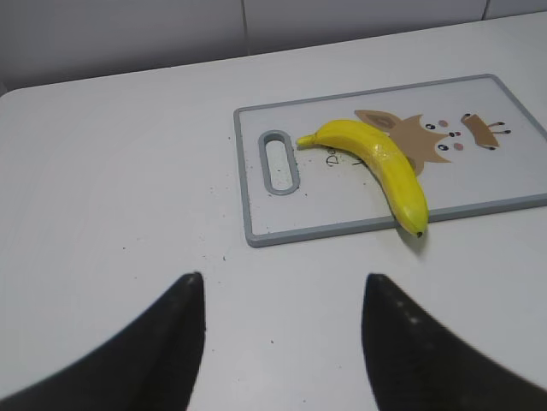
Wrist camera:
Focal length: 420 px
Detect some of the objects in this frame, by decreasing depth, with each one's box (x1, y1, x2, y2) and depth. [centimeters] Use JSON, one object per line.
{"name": "white cutting board", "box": [234, 74, 547, 247], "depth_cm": 46.0}
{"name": "yellow banana", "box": [297, 120, 428, 237], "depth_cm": 41.3}

